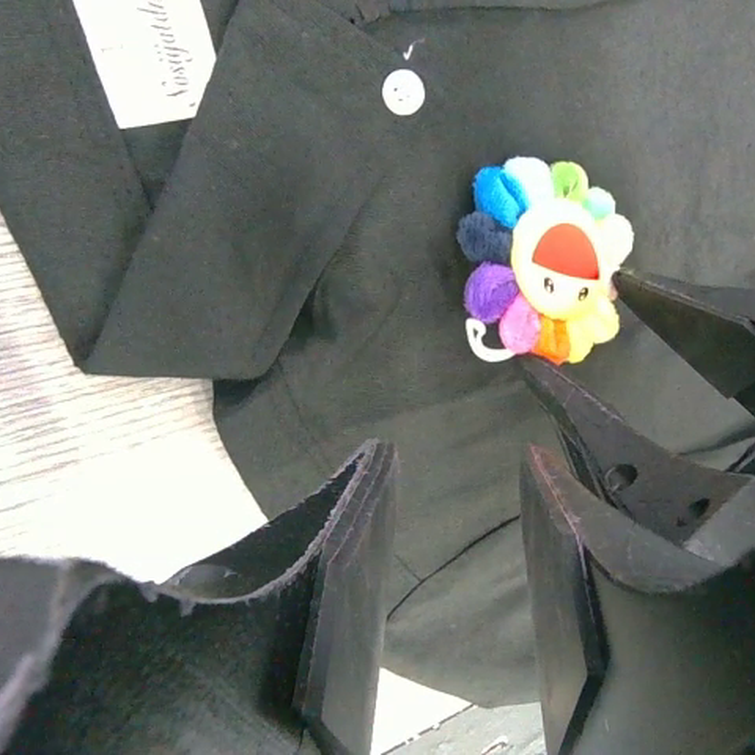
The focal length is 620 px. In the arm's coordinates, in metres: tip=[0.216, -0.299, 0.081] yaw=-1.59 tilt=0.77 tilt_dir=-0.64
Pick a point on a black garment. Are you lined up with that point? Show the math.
Black garment: pixel (260, 247)
Where the gripper would land if lowered vertically: (365, 392)
Error right in the image ~ -0.033 m
Error up in the image ~ 0.047 m
Image right, in the arm's axes = (cos(yaw), sin(yaw)) = (cos(-1.59), sin(-1.59)) = (-0.019, -1.000)
Image up, in the arm's axes = (-sin(yaw), cos(yaw)) = (1.000, -0.019)
Move = error right * image right + error up * image up = -0.033 * (-0.019, -1.000) + 0.047 * (1.000, -0.019) = (0.048, 0.032) m
Target = tip + move = (0.216, -0.299) + (0.048, 0.032) = (0.264, -0.267) m
Length of the move = sqrt(0.048**2 + 0.032**2) = 0.058 m
Lined up (within 0.02 m)? 0.058 >= 0.02, so no
